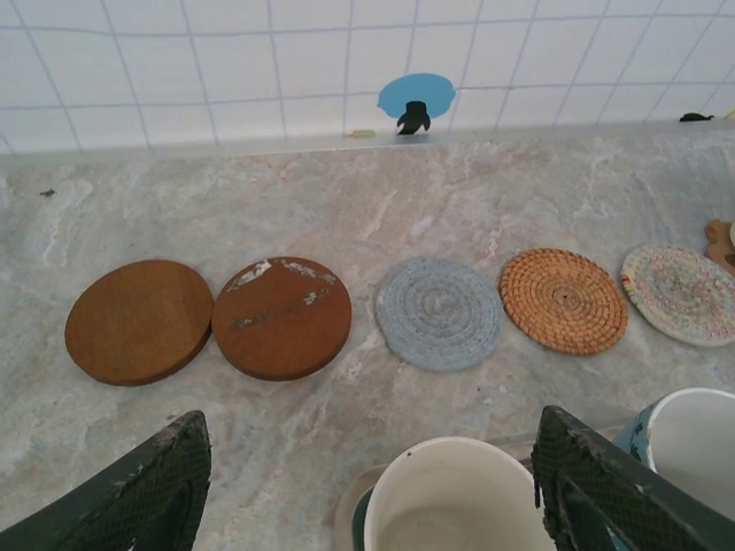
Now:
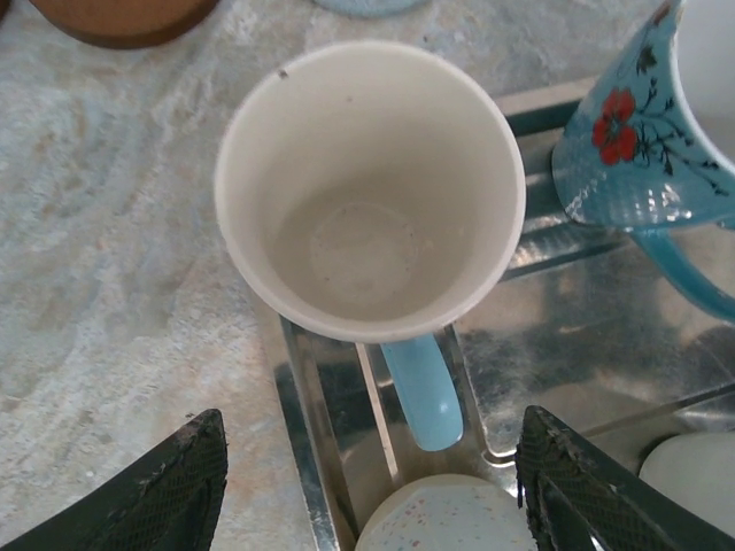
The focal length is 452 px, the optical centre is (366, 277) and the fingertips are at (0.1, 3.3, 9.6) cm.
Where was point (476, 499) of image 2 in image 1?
out of view
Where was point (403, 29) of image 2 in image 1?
[462, 381]
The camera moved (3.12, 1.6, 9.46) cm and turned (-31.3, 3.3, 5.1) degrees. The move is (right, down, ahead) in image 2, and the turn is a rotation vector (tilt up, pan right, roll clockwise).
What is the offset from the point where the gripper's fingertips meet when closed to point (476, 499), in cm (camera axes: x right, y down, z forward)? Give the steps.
Same point in image 1: out of view, so can't triangulate
Depth by eye: about 16.4 cm
Right of the camera = (x - centre x) * depth / focal length = (476 - 366) * 16.4 / 452 = 4.0 cm
Down from the camera = (y - centre y) * depth / focal length = (499 - 277) * 16.4 / 452 = 8.1 cm
Offset = (right, down, depth) - fingertips = (4.0, 8.1, 16.4) - (0.1, 3.3, 9.6) = (3.9, 4.8, 6.8) cm
Would the fingertips close on that exact spot? no
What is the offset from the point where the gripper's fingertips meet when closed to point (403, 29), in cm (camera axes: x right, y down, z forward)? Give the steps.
Same point in image 1: (462, 381)
Lens distortion: small
Without the rotation = (462, 381) rotated by (31.3, -3.3, -5.1) degrees = (435, 119)
Shift in y = 119 - 29 = 90 px
Pixels from centre = 119 - 277 = -158 px
Depth = (focal length * move down - pixels from centre * move ahead) / shift = (452 * 1.6 - (-158) * 9.46) / 90 = (723.2 - (-1494.68)) / 90 = 2217.88 / 90 = 24.6 cm
Right of the camera: about 2.1 cm
Down from the camera: about -13.7 cm
Offset = (right, down, depth) - fingertips = (2.1, -13.7, 24.6) - (0.1, 3.3, 9.6) = (2.0, -17.0, 15.0) cm
Would the fingertips close on that exact spot? no
